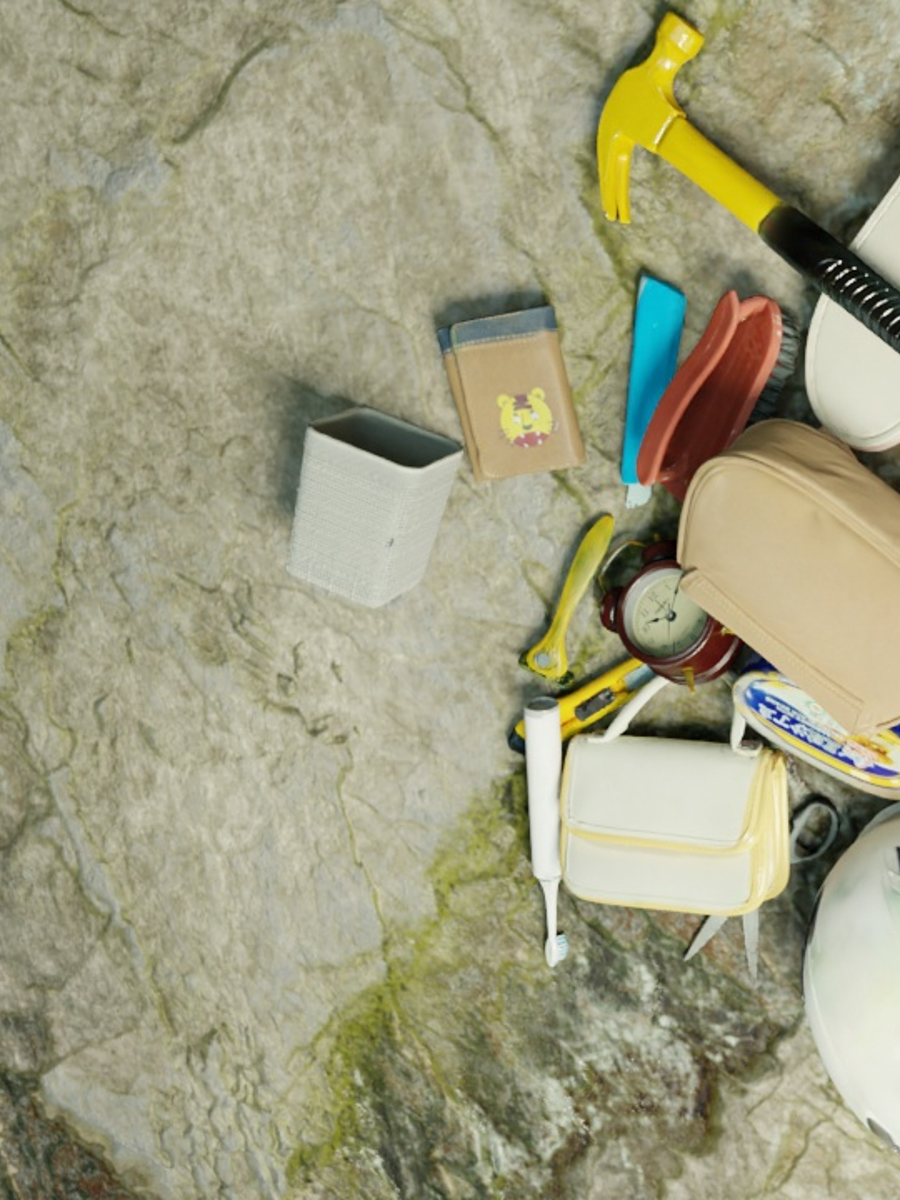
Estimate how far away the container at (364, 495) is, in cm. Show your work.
Opposite edges: (390, 415), (331, 594)
Real size across the line of sight ~ 13.5 cm
Apparent size = sqrt((390 - 331)**2 + (594 - 415)**2) = 188 px
Focal length ~ 1530 px
Depth = focal length * real size / apparent size = 1530 * 13.5 / 188 = 109.9 cm
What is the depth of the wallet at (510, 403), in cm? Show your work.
Opposite edges: (494, 315), (528, 474)
Real size across the line of sight ~ 11.4 cm
Apparent size = sqrt((528 - 494)**2 + (474 - 315)**2) = 163 px
Depth = focal length * real size / apparent size = 1530 * 11.4 / 163 = 107.0 cm
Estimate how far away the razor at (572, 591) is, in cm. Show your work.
Opposite edges: (613, 516), (533, 673)
Real size across the line of sight ~ 12.7 cm
Apparent size = sqrt((613 - 533)**2 + (673 - 516)**2) = 176 px
Depth = focal length * real size / apparent size = 1530 * 12.7 / 176 = 110.4 cm
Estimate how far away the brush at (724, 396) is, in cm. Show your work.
Opposite edges: (767, 297), (649, 486)
Real size across the line of sight ~ 14.7 cm
Apparent size = sqrt((767 - 649)**2 + (486 - 297)**2) = 223 px
Depth = focal length * real size / apparent size = 1530 * 14.7 / 223 = 100.9 cm
